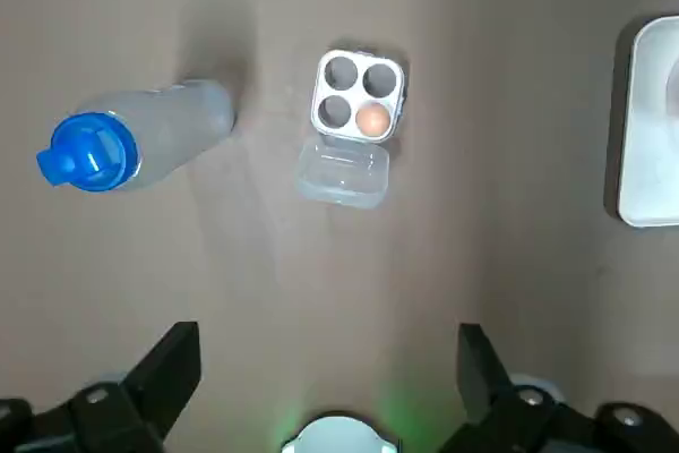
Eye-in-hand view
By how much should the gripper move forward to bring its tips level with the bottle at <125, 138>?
Approximately 200 mm.
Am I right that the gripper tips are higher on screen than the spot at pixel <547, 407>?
Yes.
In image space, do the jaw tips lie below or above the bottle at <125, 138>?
The jaw tips appear below the bottle at <125, 138> in the picture.
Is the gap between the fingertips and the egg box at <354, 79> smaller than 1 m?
yes
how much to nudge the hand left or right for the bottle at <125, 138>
Best guess: 179 mm to the left.
